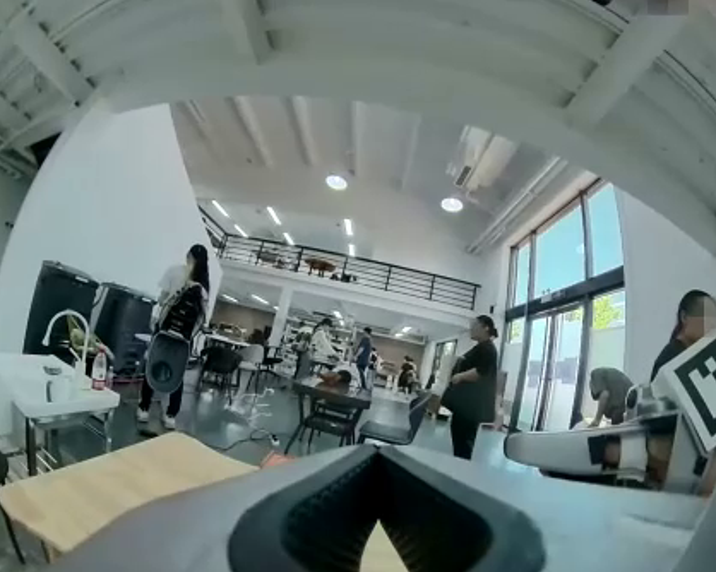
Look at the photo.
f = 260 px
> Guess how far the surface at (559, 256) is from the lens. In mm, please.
4028 mm
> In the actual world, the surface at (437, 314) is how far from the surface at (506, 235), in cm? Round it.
263 cm
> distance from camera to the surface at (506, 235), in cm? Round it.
572 cm
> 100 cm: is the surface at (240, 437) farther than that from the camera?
yes
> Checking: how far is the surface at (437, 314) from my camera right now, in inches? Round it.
258 in
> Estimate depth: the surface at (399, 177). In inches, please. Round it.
278 in
